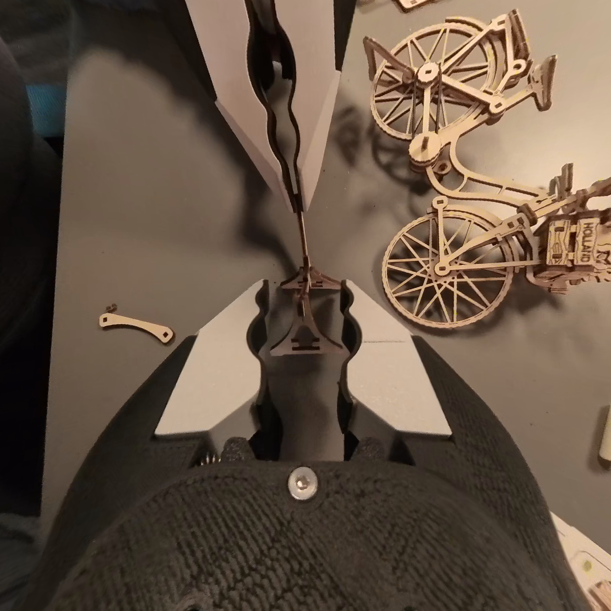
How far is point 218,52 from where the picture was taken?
0.384 feet

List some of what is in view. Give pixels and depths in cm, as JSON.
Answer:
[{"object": "strip", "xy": [304, 238], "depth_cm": 15.5}, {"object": "stand", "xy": [305, 344], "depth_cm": 13.8}, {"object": "loose curved wooden link", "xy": [136, 322], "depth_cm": 17.3}]

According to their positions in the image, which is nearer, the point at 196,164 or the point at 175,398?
the point at 175,398

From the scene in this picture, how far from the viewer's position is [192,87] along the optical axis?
0.219 m

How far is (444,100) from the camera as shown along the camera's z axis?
0.494ft

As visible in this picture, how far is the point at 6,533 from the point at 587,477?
0.347 meters

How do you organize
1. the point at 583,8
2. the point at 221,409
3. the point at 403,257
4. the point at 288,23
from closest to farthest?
the point at 221,409, the point at 288,23, the point at 403,257, the point at 583,8

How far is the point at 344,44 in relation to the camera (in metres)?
0.113

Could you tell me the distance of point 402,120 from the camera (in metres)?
0.187

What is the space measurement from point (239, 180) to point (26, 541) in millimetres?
283

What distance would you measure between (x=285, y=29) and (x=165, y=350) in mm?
182

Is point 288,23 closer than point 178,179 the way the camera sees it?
Yes

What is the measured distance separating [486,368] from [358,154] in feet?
0.531

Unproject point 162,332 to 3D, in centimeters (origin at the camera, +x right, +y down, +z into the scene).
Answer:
(-9.4, 1.8, 17.0)

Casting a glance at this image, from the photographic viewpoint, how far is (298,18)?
11.0 cm

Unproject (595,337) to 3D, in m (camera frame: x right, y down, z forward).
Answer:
(0.158, 0.017, 0.140)

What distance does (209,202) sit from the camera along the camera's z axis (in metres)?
0.191

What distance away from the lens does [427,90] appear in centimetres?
14.9
